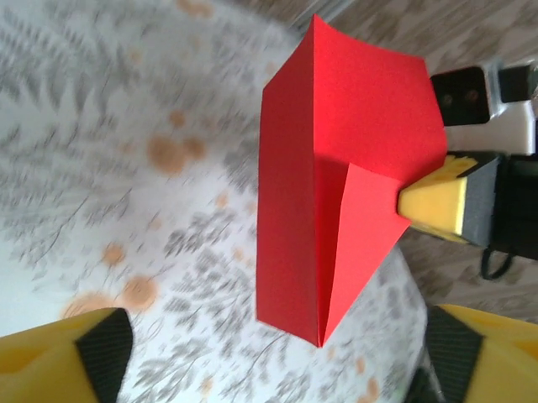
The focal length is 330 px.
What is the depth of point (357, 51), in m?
0.21
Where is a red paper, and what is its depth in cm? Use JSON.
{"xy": [351, 129], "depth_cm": 19.3}
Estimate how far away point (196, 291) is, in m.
0.31
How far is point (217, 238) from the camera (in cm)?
34.9
